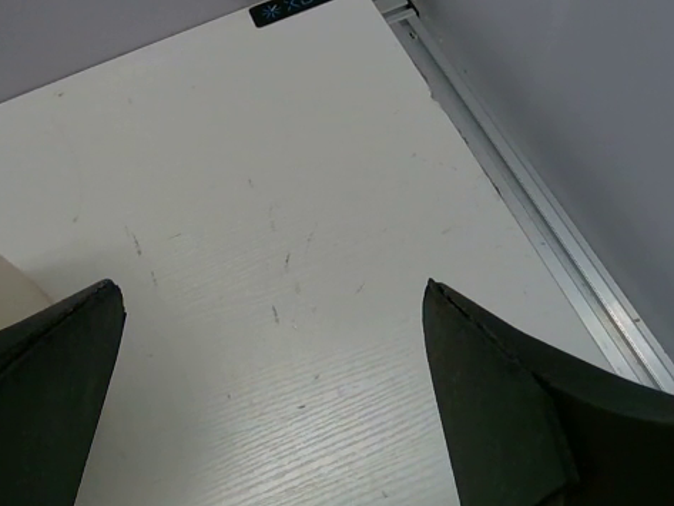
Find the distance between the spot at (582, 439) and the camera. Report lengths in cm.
7.0 cm
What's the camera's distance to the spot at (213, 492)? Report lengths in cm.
35.4 cm
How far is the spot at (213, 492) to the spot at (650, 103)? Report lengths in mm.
349 mm
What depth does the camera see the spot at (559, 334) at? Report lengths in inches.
14.7 in
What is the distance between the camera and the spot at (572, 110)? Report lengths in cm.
39.3 cm
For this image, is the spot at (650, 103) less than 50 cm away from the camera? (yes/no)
yes
